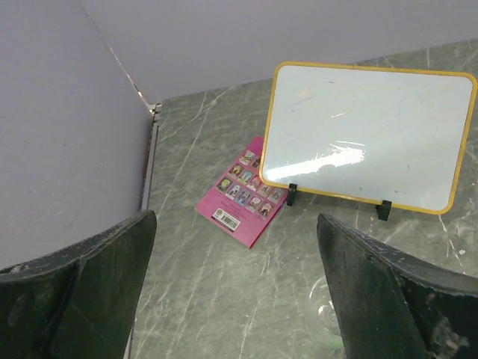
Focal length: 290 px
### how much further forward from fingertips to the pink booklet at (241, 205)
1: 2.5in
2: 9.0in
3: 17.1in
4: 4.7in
2

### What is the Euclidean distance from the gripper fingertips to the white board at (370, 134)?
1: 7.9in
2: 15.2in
2

